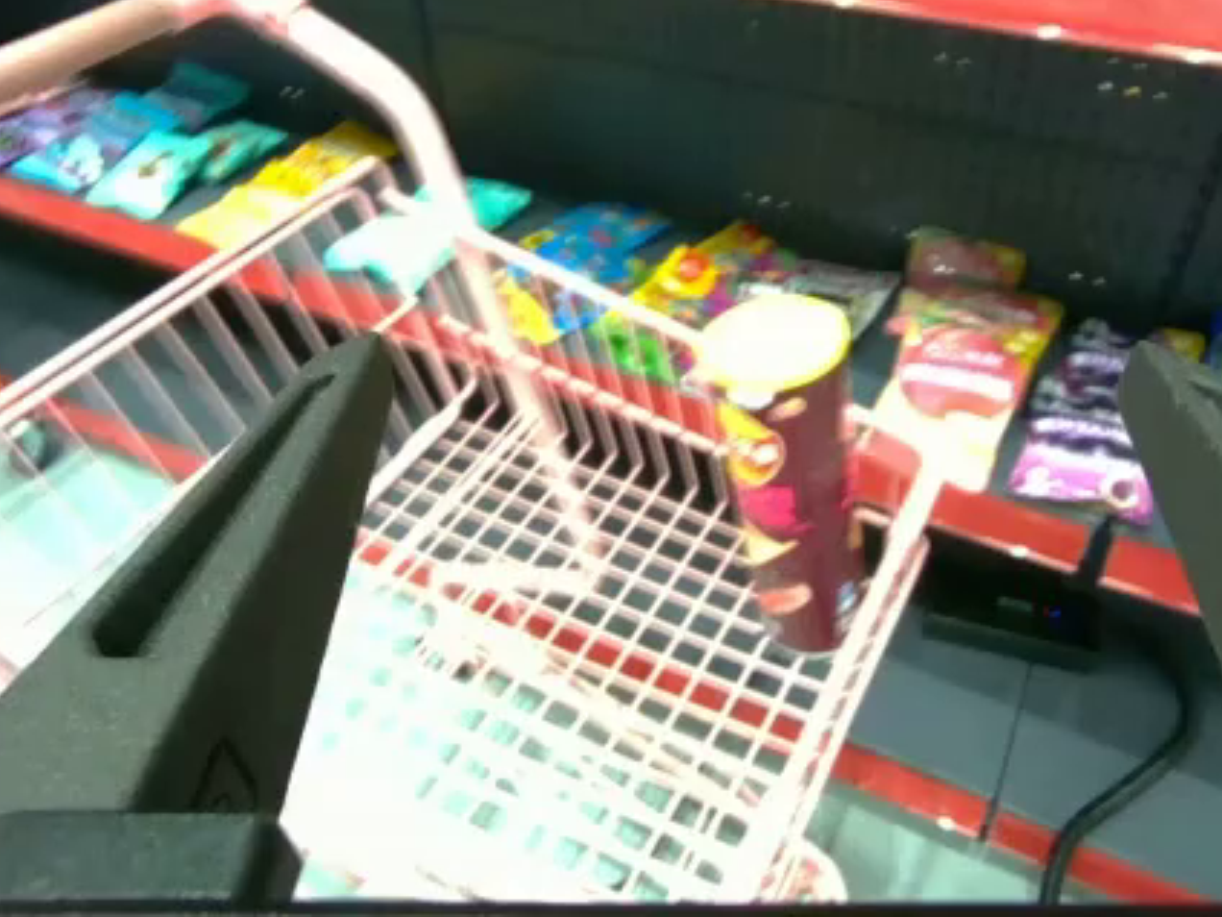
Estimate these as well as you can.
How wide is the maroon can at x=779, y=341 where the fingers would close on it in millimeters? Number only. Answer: 59
